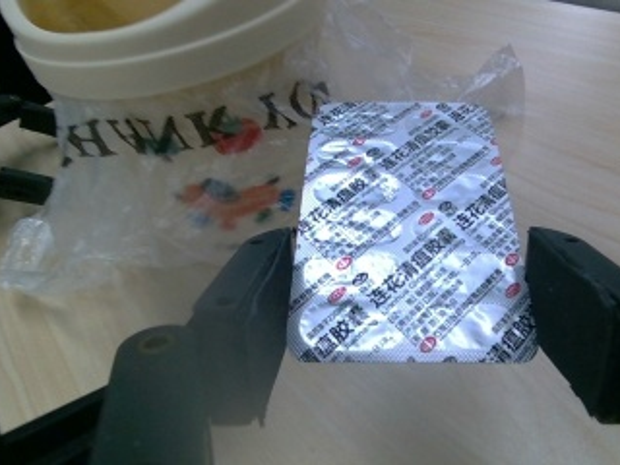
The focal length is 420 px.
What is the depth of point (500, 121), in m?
0.304
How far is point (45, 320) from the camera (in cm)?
25.1
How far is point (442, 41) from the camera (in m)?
0.394
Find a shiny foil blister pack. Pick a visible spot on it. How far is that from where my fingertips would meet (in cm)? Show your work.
Where the fingertips would meet: at (406, 256), depth ≈ 11.2 cm
Shiny foil blister pack: at (409, 291), depth ≈ 8.6 cm
Forward = object depth − fingertip depth = 8.6 − 11.2 = -2.6 cm
Right of the fingertips ≈ -0.1 cm
Down from the fingertips ≈ 0.6 cm
Straight-line distance = √(forward² + right² + down²) = √((-2.6)² + (-0.1)² + 0.6²) = 2.7 cm
